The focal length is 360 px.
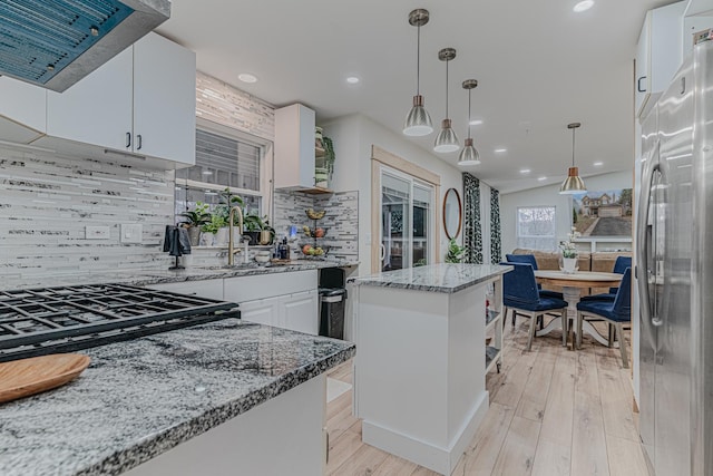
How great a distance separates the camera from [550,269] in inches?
240

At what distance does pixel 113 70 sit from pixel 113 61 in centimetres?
5

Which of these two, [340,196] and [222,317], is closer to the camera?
[222,317]

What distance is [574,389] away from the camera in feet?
8.87

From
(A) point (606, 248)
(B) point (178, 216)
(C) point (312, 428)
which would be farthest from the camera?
(A) point (606, 248)

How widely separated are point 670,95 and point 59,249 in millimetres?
3139

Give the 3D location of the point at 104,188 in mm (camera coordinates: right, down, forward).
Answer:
(-1663, -323, 2369)

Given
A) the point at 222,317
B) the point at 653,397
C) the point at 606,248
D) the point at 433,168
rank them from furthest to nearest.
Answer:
the point at 606,248
the point at 433,168
the point at 653,397
the point at 222,317

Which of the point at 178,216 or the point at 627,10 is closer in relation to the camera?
the point at 627,10

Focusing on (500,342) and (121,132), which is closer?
(121,132)

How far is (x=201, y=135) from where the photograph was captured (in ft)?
10.2

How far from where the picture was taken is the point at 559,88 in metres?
3.26

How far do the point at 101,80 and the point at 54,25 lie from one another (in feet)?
4.84

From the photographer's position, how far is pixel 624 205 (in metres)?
8.14

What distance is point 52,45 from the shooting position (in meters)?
0.97

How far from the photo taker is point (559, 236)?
8.90m

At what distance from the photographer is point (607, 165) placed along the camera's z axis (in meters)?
6.65

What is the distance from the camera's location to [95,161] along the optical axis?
2.34 meters

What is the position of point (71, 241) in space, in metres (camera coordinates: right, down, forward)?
(-1.75, 0.02, 2.21)

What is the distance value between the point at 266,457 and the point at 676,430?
1.43 m

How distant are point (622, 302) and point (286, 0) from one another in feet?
11.7

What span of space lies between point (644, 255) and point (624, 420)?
1.34 metres

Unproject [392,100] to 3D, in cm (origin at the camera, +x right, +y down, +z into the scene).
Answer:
(36, -135, 353)
